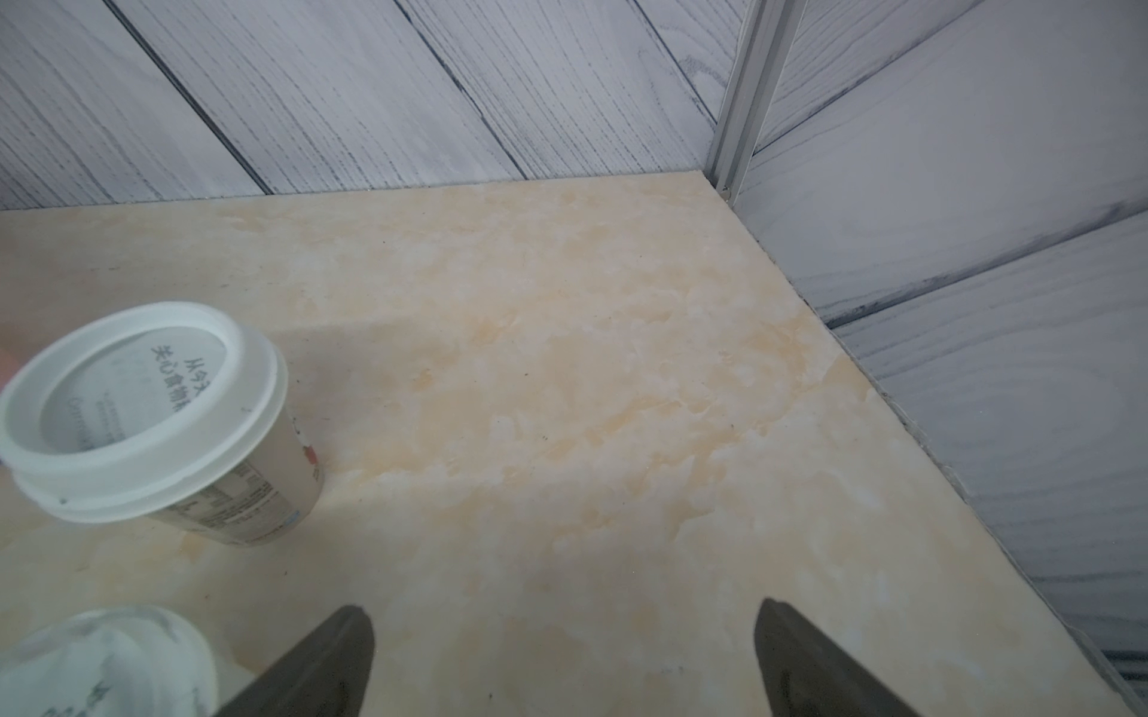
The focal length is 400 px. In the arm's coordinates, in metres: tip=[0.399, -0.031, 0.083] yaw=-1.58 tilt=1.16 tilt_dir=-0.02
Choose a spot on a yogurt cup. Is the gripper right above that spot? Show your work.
Yogurt cup: pixel (165, 429)
Going straight down, the gripper lands at: (561, 658)
Offset right in the picture ≈ -0.118 m
Offset up in the picture ≈ 0.042 m
Picture right, in the arm's axes = (cos(yaw), sin(yaw)) = (cos(-1.58), sin(-1.58)) = (-0.009, -1.000)
Picture up, in the arm's axes = (-sin(yaw), cos(yaw)) = (1.000, -0.009)
Move = offset right × picture right + offset up × picture up = -0.118 × (-0.009, -1.000) + 0.042 × (1.000, -0.009) = (0.043, 0.118) m
New position = tip + move = (0.399, -0.031) + (0.043, 0.118) = (0.442, 0.087) m
Distance to move = √(0.043² + 0.118²) = 0.126 m
Lined up (within 0.02 m)? 0.126 ≥ 0.02, so no
